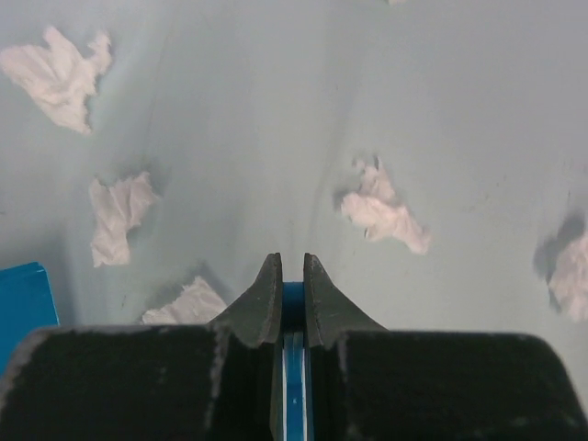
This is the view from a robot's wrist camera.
How much extra depth does the spot at [167, 155] have over the spot at [95, 366]? Round it. Approximately 27 centimeters.
